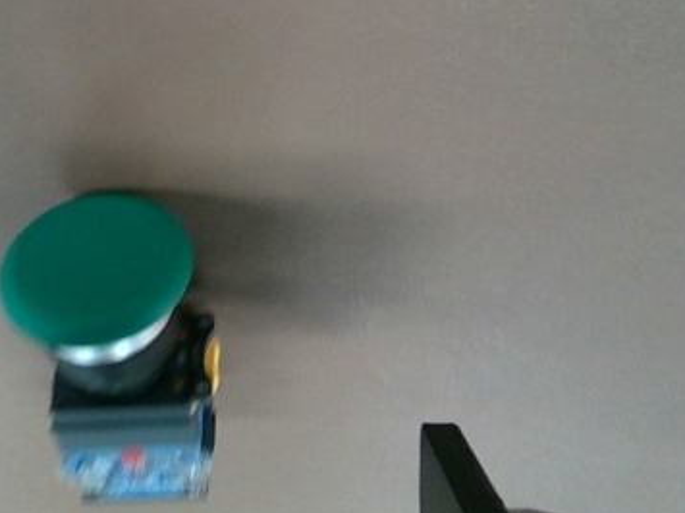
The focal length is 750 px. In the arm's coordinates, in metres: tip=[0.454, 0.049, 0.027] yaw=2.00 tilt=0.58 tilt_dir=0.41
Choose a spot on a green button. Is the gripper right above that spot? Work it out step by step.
Green button: at (112, 336)
Spot straight below the gripper: (206, 401)
Error right in the picture ≈ -0.015 m
Error up in the picture ≈ 0.033 m
Picture right, in the arm's axes = (cos(yaw), sin(yaw)) = (cos(2.00), sin(2.00)) = (-0.416, 0.909)
Picture up, in the arm's axes = (-sin(yaw), cos(yaw)) = (-0.909, -0.416)
Move = error right × picture right + error up × picture up = -0.015 × (-0.416, 0.909) + 0.033 × (-0.909, -0.416) = (-0.024, -0.027) m
Target = tip + move = (0.454, 0.049) + (-0.024, -0.027) = (0.430, 0.022) m
Distance to move = √((-0.024)² + (-0.027)²) = 0.036 m
Lined up (within 0.02 m)? 0.036 ≥ 0.02, so no
